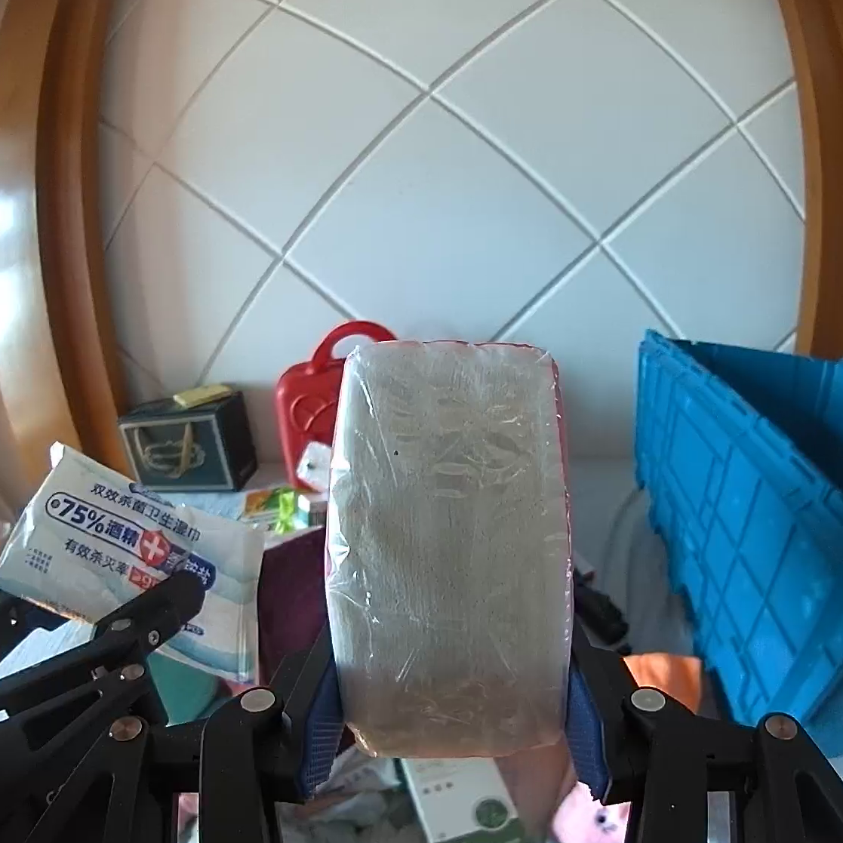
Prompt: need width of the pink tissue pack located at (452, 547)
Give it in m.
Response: 0.05 m

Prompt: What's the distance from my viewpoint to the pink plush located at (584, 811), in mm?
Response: 288 mm

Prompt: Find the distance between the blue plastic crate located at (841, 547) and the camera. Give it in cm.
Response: 19 cm

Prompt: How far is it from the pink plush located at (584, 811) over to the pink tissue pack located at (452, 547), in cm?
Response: 33 cm

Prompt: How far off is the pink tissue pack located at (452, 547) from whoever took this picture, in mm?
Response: 94 mm

